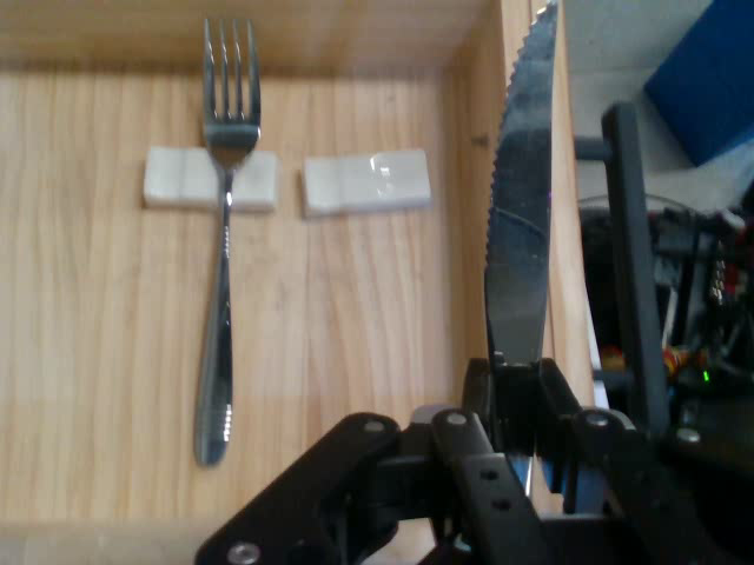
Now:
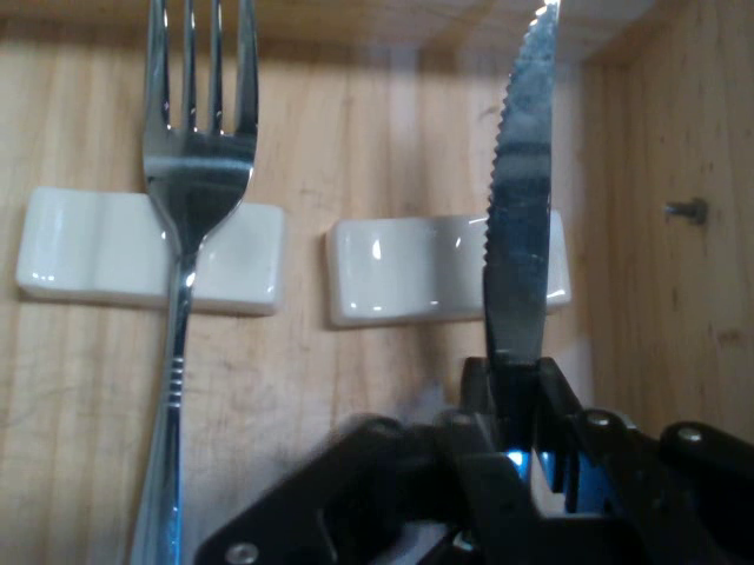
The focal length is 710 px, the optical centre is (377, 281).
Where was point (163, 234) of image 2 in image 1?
[214, 169]
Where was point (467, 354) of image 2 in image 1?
[380, 230]
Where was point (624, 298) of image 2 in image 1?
[466, 196]
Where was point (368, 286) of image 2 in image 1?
[322, 193]
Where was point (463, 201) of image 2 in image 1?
[376, 147]
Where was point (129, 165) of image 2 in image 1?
[195, 136]
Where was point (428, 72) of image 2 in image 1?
[355, 79]
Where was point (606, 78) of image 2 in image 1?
[457, 76]
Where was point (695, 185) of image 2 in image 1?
[485, 128]
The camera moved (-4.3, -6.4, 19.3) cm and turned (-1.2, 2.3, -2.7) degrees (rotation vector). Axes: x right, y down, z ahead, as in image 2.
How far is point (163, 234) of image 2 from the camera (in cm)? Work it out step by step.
Same point in image 1: (214, 169)
Lens distortion: small
With the camera's turn undone = (214, 169) rotated by (1.2, -2.3, 2.7) degrees = (189, 144)
Parallax in y = 144 - 234 = -90 px
Pixels from centre = 144 - 281 = -137 px
Depth = (focal length · move down - pixels from centre · move ahead) / parallax = (710 · (-6.4) - (-137) · 19.3) / (-90) = (-4544 - (-2644.1)) / (-90) = -1899.9 / (-90) = 21.1 cm
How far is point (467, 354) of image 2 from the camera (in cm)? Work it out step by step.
Same point in image 1: (380, 230)
Lens distortion: small
With the camera's turn undone = (380, 230) rotated by (1.2, -2.3, 2.7) degrees = (354, 215)
Parallax in y = 215 - 354 = -139 px
Pixels from centre = 215 - 281 = -66 px
Depth = (focal length · move down - pixels from centre · move ahead) / parallax = (710 · (-6.4) - (-66) · 19.3) / (-139) = (-4544 - (-1273.8)) / (-139) = -3270.2 / (-139) = 23.5 cm
